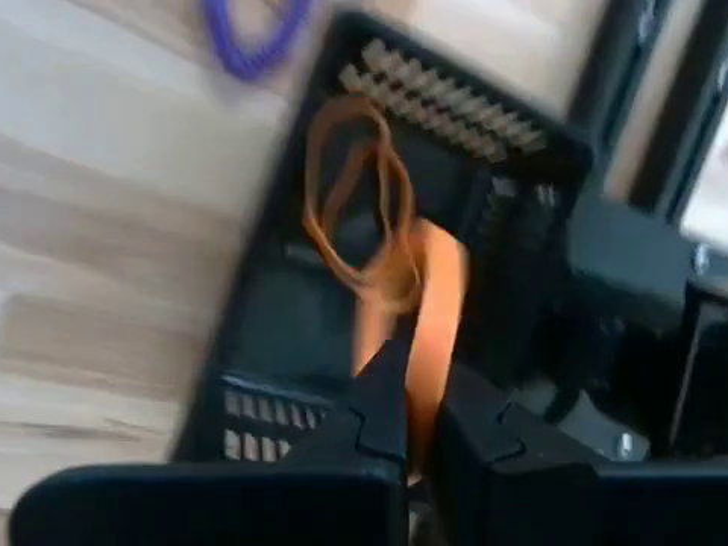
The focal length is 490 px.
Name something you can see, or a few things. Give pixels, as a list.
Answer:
- thin orange band (364, 191)
- black mesh basket (329, 328)

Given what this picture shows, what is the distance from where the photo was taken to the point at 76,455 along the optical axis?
20.4 cm

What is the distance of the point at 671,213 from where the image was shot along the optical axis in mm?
246

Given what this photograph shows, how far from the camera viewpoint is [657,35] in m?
0.223

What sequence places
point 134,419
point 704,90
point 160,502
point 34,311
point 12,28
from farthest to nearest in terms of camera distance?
point 704,90 → point 134,419 → point 34,311 → point 12,28 → point 160,502

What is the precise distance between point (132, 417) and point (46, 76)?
0.444 ft

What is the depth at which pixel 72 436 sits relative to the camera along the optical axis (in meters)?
0.202

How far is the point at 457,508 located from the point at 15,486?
207mm

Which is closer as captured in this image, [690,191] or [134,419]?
[134,419]

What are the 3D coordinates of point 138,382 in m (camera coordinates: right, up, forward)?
(-0.094, -0.046, 0.206)

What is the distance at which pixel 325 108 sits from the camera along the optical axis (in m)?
0.197

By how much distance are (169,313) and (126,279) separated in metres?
0.021

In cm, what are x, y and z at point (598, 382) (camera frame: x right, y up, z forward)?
(8.3, -3.9, 17.3)

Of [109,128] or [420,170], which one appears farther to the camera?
[420,170]

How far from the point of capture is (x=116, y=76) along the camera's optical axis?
17.9 centimetres

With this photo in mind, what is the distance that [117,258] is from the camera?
193mm

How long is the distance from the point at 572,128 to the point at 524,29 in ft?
0.243

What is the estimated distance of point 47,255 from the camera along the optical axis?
0.607ft
